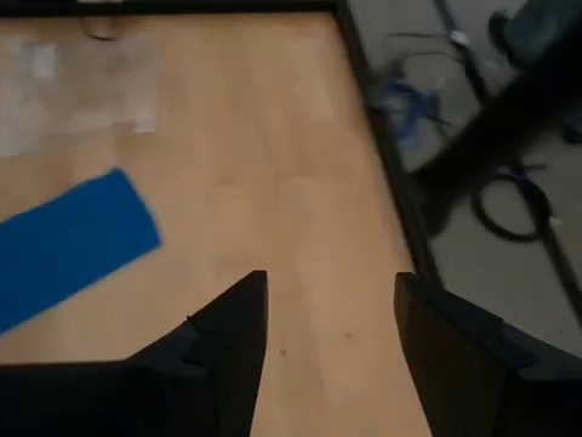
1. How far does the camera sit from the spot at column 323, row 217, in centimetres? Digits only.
43.9
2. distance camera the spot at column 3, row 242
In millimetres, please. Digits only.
377
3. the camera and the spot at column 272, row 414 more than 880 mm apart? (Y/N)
N
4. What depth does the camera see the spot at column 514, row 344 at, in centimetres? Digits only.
6.6
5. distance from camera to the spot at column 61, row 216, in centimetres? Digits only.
39.4
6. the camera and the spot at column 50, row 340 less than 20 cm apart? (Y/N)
N
